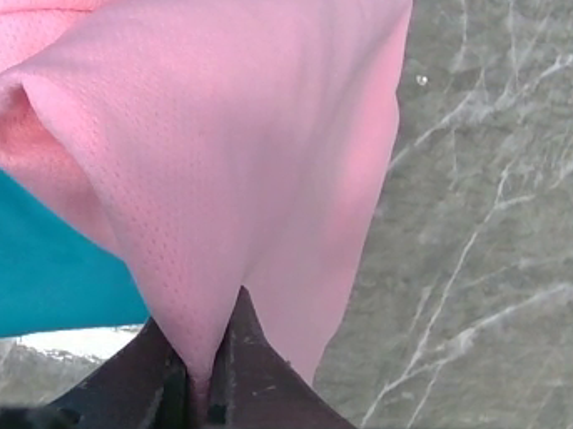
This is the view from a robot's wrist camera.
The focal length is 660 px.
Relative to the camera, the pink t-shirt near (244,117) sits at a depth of 14.2cm.
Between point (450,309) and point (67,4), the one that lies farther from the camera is point (450,309).
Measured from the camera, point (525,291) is 46.7cm away.
